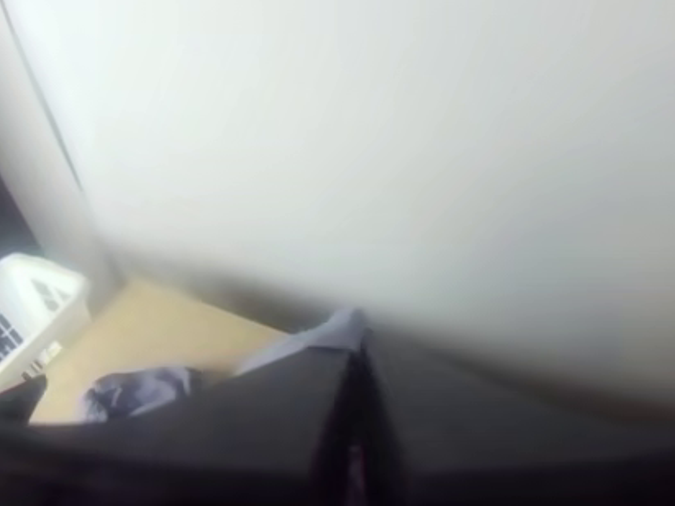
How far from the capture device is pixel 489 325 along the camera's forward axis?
0.651 metres

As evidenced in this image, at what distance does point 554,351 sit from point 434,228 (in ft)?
0.678

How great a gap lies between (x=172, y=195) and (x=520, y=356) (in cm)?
57.0

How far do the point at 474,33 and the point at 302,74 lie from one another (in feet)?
0.662

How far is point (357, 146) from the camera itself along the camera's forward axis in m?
0.588

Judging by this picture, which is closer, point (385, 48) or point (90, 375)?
point (385, 48)

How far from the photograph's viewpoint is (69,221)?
49.02 inches

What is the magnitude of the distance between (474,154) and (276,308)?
19.19 inches

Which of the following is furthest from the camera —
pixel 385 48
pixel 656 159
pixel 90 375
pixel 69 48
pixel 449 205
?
pixel 69 48

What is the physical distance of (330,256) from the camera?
737 millimetres

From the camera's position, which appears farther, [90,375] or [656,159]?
[90,375]

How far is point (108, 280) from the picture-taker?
1.311 metres

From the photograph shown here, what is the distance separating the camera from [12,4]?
2.715 feet

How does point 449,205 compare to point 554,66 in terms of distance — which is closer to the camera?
point 554,66

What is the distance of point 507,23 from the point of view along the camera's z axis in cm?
41.1

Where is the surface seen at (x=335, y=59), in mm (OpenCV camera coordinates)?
(-3, -190, 532)

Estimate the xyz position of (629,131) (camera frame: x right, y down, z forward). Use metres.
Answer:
(0.240, -0.096, 0.410)

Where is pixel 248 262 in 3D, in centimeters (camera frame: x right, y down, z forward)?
(-13.8, 1.6, 86.4)

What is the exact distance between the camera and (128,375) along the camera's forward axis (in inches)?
24.87

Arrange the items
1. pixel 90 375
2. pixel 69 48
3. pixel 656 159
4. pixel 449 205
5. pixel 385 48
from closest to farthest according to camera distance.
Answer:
1. pixel 656 159
2. pixel 385 48
3. pixel 449 205
4. pixel 90 375
5. pixel 69 48

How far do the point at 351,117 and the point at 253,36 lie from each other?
140 millimetres

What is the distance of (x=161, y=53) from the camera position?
2.205 ft

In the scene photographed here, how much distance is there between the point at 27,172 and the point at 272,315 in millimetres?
811
